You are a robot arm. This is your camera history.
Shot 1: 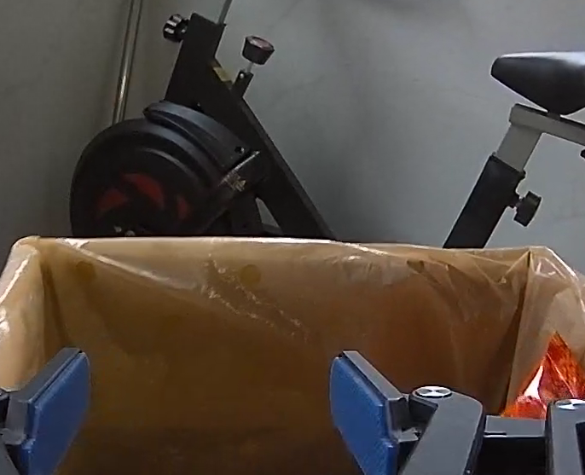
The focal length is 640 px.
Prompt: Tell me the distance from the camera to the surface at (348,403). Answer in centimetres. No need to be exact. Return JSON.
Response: {"result_cm": 13}

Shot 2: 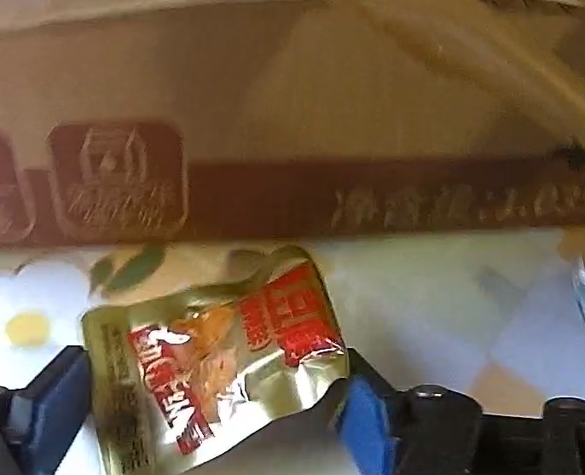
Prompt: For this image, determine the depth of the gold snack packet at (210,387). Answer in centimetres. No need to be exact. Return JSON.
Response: {"result_cm": 13}

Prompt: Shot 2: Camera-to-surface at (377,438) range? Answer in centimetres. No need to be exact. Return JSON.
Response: {"result_cm": 11}

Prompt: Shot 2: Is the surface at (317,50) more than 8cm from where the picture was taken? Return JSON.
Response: {"result": true}

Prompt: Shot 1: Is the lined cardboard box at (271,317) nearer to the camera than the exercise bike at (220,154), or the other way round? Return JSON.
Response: {"result": "lined cardboard box"}

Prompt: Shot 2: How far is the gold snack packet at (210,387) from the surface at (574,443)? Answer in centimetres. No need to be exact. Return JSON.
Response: {"result_cm": 8}

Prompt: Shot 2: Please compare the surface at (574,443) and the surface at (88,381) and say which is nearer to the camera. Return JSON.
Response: {"result": "surface at (574,443)"}

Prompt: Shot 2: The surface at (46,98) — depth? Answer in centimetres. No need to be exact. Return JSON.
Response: {"result_cm": 14}

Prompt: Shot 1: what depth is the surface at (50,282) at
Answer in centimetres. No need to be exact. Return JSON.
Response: {"result_cm": 29}

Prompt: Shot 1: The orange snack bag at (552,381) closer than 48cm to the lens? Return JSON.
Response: {"result": true}

